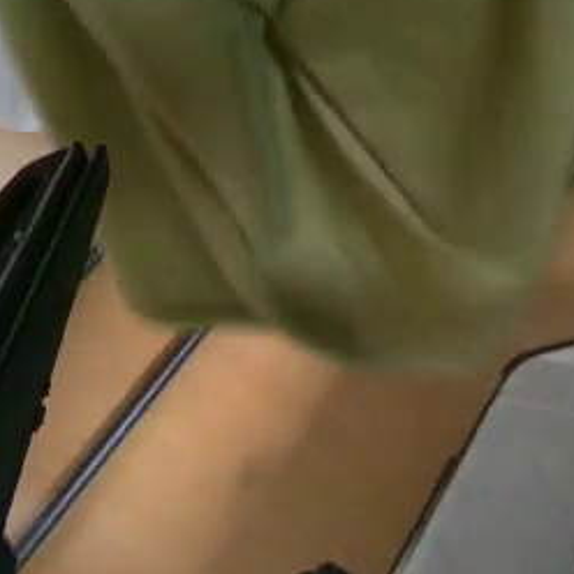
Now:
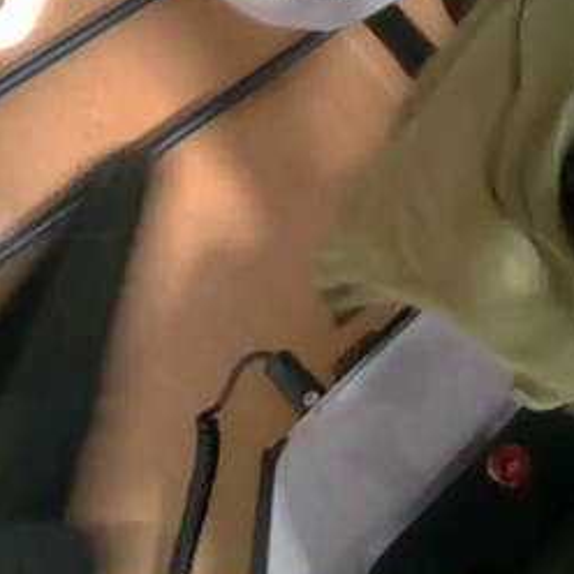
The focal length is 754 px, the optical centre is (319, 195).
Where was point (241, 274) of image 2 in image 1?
[288, 479]
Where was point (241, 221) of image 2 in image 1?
[272, 421]
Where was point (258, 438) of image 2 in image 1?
out of view
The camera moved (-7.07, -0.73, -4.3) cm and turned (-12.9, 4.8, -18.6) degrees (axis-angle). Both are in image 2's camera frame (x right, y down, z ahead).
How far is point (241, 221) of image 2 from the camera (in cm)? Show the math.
Match in image 1: (272, 421)
Lens distortion: small
Without the rotation = (272, 421) rotated by (12.9, -4.8, 18.6) degrees = (171, 213)
Shift in x = 171 - 241 = -70 px
Pixels from centre = 171 - 319 = -148 px
Depth = (focal length * move right - pixels from centre * move ahead) / shift = (754 * (-7.07) - (-148) * (-4.3)) / (-70) = (-5330.78 - 636.4) / (-70) = -5967.18 / (-70) = 85.2 cm
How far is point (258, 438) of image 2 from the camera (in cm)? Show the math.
Match in image 1: out of view, so can't triangulate
Depth ~ 77.1 cm
